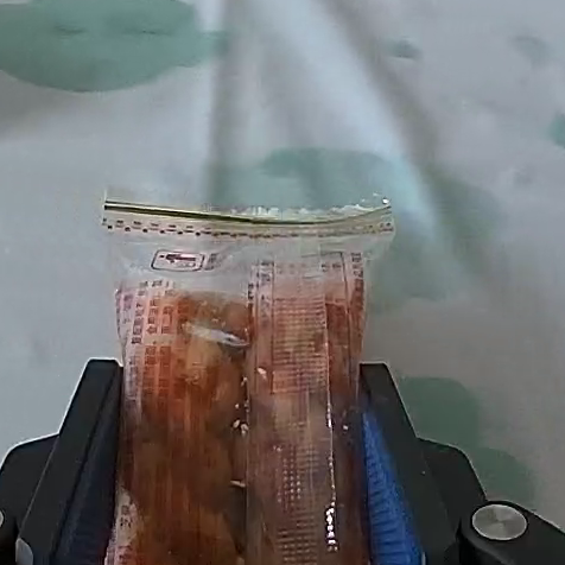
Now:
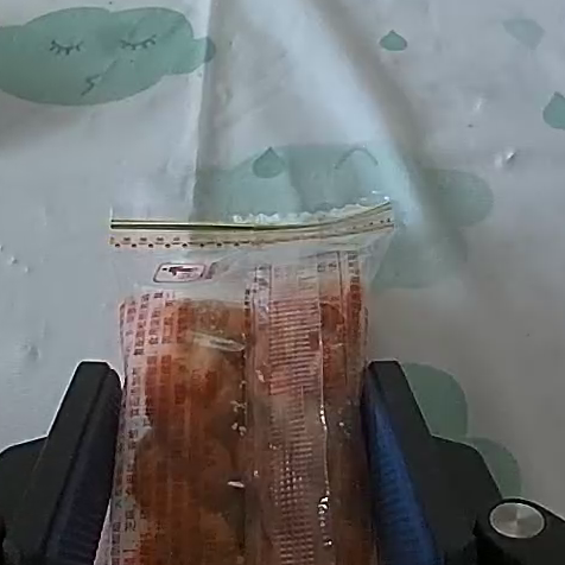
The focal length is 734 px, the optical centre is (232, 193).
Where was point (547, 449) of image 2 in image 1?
[552, 462]
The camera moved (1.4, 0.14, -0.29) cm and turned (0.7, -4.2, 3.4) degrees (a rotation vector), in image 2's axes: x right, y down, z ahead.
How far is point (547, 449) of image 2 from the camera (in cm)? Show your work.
In image 1: (552, 462)
Lens distortion: too large to triangulate
Depth by eye ≈ 11.8 cm
